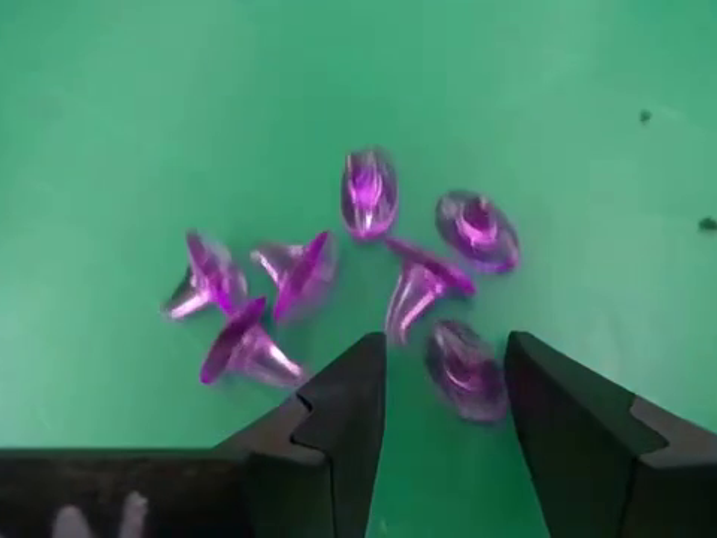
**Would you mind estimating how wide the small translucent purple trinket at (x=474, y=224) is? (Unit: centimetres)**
1.5cm.

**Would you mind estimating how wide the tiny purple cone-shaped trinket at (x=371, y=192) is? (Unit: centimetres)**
1.4cm.

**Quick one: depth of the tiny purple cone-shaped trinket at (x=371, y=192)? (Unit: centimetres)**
12.3cm.

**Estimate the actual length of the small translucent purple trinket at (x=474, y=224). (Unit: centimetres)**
2.5cm.

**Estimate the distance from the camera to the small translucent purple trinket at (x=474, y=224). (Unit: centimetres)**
11.8cm.

